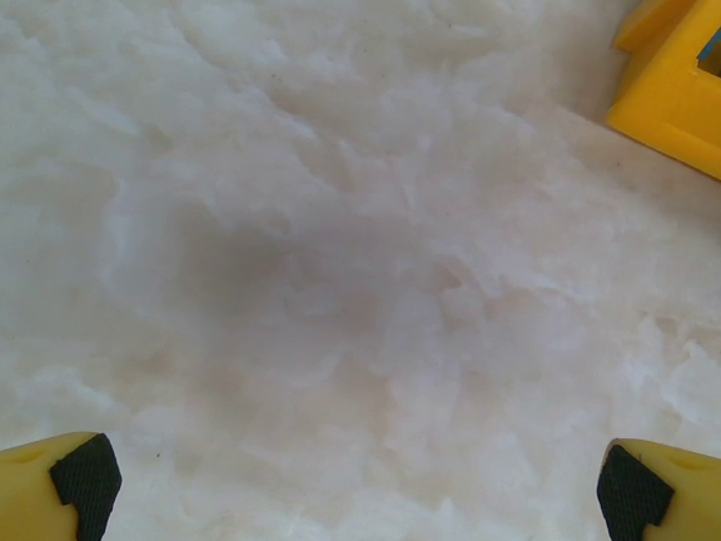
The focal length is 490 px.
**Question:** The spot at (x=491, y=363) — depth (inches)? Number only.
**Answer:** 7.5

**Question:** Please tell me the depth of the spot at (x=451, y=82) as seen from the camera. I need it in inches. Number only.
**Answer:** 8.2

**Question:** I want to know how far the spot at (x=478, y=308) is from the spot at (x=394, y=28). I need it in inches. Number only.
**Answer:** 4.8

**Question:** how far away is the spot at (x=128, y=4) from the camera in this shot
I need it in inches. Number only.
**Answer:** 7.5

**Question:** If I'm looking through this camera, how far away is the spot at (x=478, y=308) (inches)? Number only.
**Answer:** 7.6

